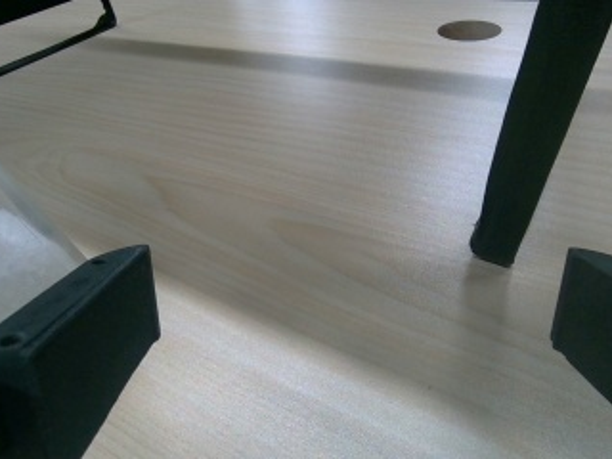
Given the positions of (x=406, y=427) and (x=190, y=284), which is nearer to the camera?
(x=406, y=427)

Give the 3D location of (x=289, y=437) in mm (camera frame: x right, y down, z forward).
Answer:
(-4, 54, 108)

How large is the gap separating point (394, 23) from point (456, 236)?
0.794 feet

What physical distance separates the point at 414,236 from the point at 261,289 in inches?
2.42

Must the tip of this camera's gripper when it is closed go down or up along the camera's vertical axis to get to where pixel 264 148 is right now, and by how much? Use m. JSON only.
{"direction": "up", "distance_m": 0.049}

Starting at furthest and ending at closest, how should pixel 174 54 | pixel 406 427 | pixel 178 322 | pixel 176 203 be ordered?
pixel 174 54
pixel 176 203
pixel 178 322
pixel 406 427

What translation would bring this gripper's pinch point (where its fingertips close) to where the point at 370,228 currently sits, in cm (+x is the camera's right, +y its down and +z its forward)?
(1.4, -0.7, 5.4)

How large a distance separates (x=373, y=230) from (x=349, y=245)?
0.044 ft

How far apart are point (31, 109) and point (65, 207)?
138 millimetres

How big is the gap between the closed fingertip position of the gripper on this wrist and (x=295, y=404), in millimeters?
44

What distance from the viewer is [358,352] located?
0.405ft

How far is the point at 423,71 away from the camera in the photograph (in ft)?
0.87

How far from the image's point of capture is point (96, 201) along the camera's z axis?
0.664ft

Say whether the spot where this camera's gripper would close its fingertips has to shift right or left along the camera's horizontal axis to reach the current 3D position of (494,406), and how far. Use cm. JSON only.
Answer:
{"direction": "right", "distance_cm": 3.8}

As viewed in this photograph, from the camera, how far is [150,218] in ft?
0.62

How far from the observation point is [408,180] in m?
0.18

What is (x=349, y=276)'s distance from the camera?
14.6cm

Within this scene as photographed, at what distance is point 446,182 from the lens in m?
0.18

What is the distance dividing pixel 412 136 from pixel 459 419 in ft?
0.47

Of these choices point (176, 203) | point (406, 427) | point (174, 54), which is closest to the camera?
point (406, 427)

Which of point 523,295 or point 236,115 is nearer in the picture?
point 523,295

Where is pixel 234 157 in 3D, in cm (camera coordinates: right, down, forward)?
(-3.7, -3.7, 21.7)

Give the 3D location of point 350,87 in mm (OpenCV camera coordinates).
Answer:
(28, -89, 260)

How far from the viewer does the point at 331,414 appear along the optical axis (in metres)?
0.11

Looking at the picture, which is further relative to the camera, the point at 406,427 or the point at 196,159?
the point at 196,159

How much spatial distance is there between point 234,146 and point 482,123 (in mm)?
131

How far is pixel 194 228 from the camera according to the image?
0.588 feet
